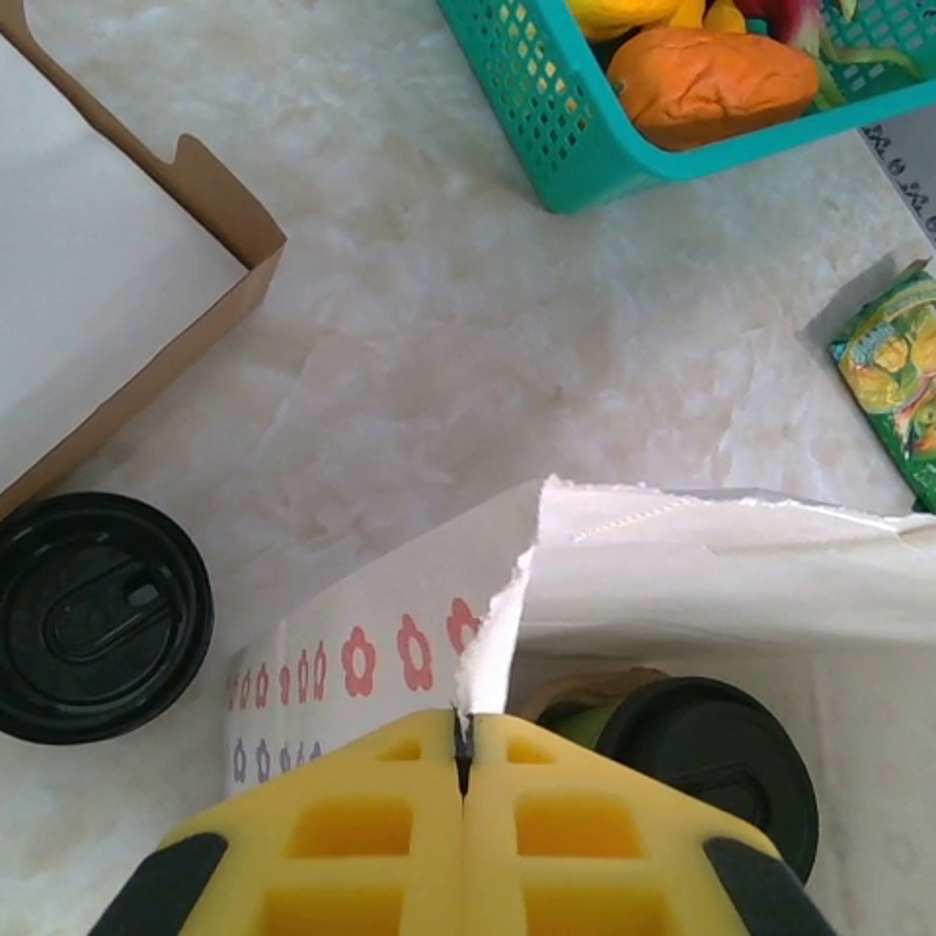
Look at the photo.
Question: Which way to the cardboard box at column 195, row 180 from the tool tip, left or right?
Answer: left

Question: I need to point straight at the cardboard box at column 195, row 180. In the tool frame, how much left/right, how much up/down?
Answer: left by 115 millimeters, then up by 42 millimeters

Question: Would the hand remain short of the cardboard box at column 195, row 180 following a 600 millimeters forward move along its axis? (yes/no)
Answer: no

